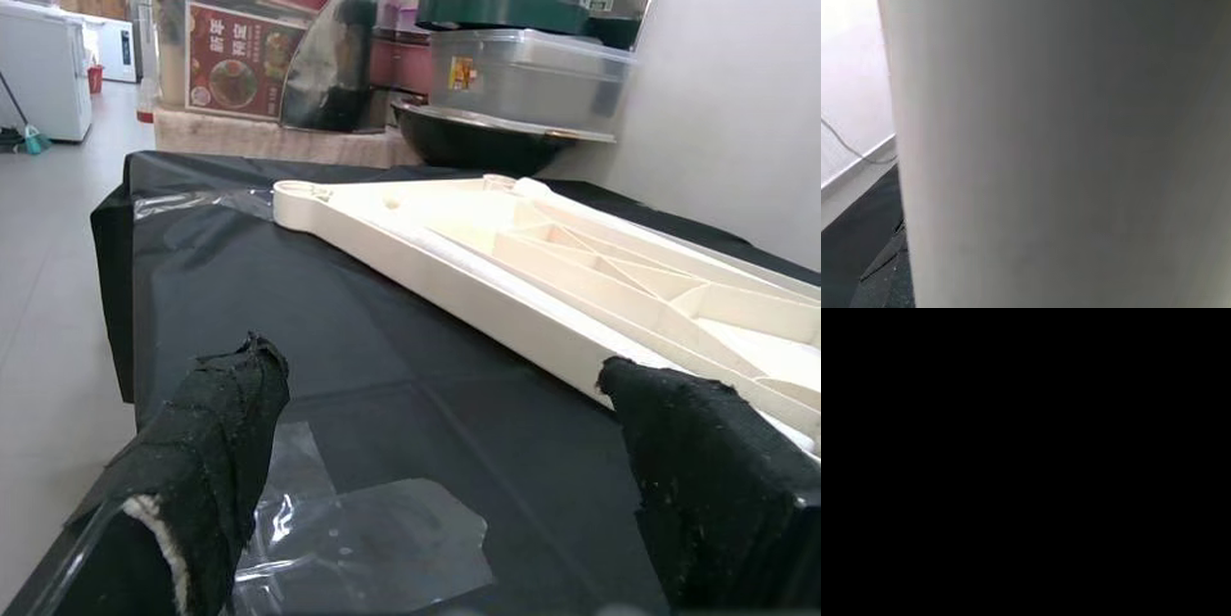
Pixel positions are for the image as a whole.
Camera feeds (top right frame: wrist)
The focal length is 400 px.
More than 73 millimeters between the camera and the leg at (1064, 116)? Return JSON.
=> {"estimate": false}
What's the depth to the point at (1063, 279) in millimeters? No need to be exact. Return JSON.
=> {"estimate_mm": 53}
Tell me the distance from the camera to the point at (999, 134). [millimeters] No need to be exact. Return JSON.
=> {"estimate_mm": 48}
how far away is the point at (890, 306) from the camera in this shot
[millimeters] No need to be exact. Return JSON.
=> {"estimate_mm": 63}
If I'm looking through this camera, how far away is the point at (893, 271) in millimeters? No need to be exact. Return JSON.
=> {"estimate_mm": 70}
